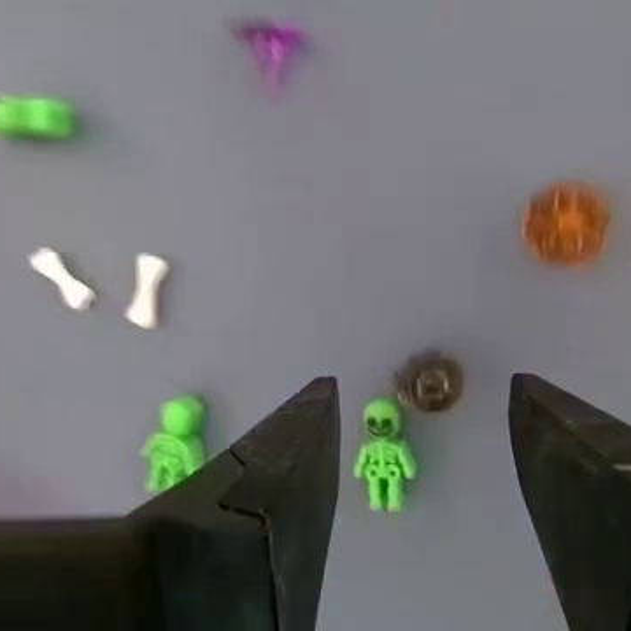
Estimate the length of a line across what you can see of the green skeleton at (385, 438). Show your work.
True size ≈ 3.6 cm
Edges: (385, 398), (385, 509)
Apparent size = 509 - 398 = 111 px
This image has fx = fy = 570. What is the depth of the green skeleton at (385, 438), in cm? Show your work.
Distance = focal length × true size / apparent size = 570 × 3.6 / 111 = 18.5 cm
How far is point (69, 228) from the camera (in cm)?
20.8
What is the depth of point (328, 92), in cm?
18.3
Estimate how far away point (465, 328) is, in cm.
17.8
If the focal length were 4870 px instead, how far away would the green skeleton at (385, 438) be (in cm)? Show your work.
Distance = focal length × true size / apparent size = 4870 × 3.6 / 111 = 157.9 cm
